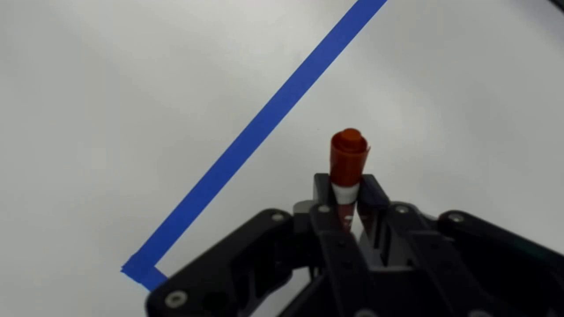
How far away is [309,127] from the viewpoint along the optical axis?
13.51 inches

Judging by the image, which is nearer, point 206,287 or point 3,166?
point 206,287

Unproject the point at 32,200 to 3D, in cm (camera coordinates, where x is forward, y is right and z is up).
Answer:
(34.6, -26.9, -4.3)

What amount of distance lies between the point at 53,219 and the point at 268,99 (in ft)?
0.864

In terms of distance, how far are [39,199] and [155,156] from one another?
133 millimetres

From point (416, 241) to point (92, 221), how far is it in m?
0.349

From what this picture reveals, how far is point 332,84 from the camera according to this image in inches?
13.53

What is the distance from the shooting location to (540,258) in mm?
98

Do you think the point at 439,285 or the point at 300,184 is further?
the point at 300,184

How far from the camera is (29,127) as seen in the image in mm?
345

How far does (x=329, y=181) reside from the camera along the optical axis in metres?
0.156

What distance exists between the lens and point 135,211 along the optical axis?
344mm

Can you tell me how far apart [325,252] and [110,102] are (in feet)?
1.084

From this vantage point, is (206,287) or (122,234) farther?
(122,234)

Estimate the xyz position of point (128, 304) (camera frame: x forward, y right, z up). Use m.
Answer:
(0.344, -0.165, -0.154)

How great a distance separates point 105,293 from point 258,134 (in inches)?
9.27

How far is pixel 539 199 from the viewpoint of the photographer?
34.1 cm

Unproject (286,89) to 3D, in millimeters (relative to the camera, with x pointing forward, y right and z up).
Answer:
(344, 2, 75)

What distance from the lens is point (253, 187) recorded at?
34.3 cm

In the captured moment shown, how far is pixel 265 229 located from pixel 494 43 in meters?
0.356

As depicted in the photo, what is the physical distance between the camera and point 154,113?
0.344 metres
